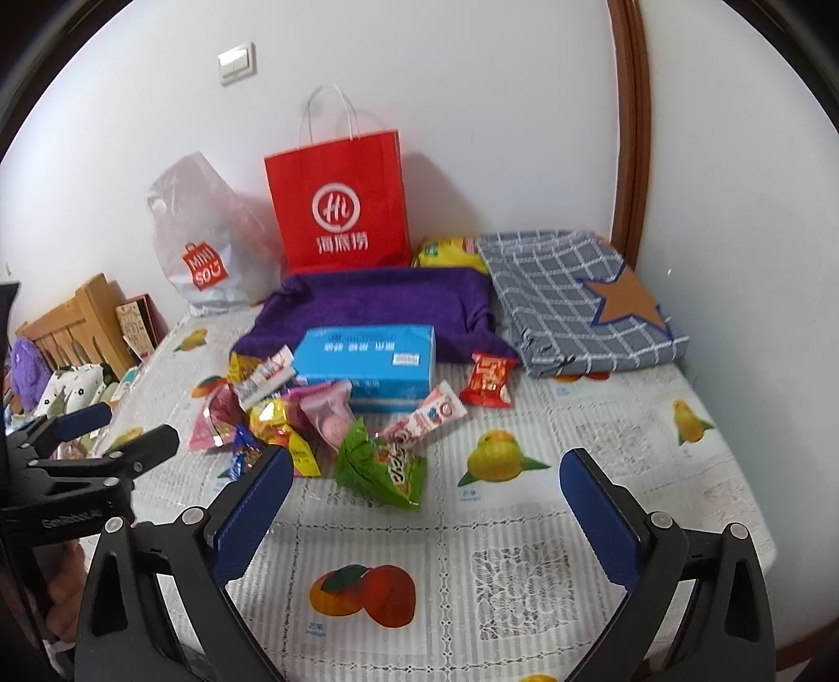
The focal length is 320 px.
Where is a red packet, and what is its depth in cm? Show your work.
Pixel: (487, 389)
Endpoints: (484, 406), (492, 355)
Apparent span = √((492 - 484)² + (406 - 355)²) = 52 px
True span ≈ 5.8 cm
Distance = focal length × true span / apparent span = 320 × 5.8 / 52 = 35.7 cm
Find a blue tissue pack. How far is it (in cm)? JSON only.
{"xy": [388, 361], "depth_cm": 31.9}
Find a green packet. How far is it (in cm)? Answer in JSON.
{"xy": [383, 470], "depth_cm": 24.1}
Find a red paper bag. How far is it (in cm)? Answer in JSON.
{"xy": [339, 195], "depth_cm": 47.1}
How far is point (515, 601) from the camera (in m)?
0.182
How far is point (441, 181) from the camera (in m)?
0.568
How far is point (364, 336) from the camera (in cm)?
35.0
